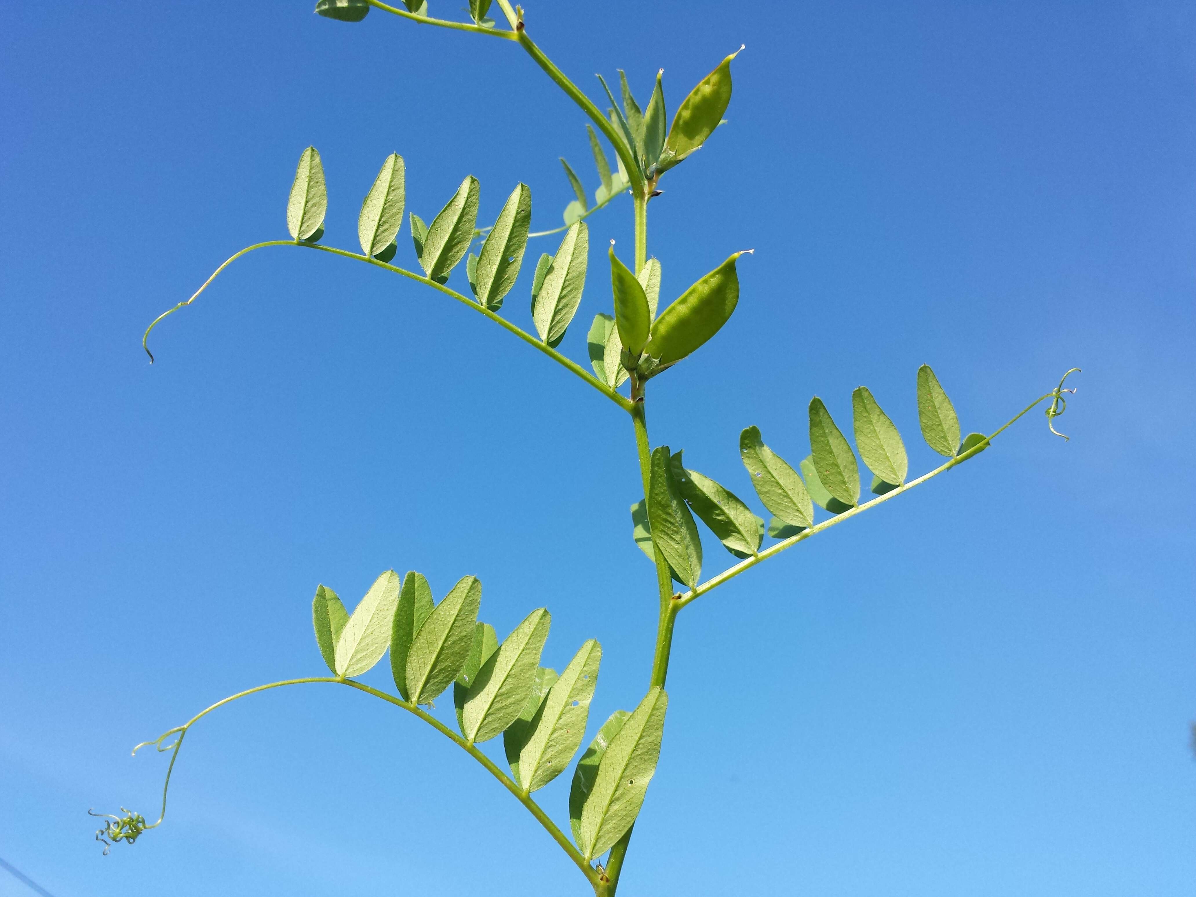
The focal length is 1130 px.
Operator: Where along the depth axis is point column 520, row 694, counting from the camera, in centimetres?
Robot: 15.4 centimetres.
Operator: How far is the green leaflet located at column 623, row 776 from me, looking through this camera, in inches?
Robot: 5.7 inches.
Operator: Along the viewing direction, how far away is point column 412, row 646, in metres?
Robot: 0.152 metres.
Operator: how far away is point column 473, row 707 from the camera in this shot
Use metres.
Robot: 0.154 metres.
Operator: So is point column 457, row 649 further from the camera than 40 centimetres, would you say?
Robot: No.
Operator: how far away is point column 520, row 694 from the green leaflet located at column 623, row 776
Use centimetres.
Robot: 1.9 centimetres.
